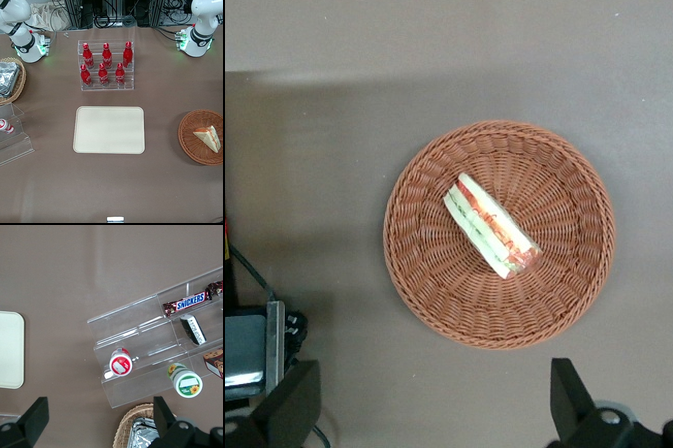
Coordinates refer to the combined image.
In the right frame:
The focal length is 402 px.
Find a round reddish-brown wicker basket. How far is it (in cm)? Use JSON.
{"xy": [417, 284], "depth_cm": 53.1}
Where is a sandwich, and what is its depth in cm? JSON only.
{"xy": [490, 225], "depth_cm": 46.5}
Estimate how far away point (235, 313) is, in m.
0.51
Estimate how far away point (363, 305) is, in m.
0.57
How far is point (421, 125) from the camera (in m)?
0.55
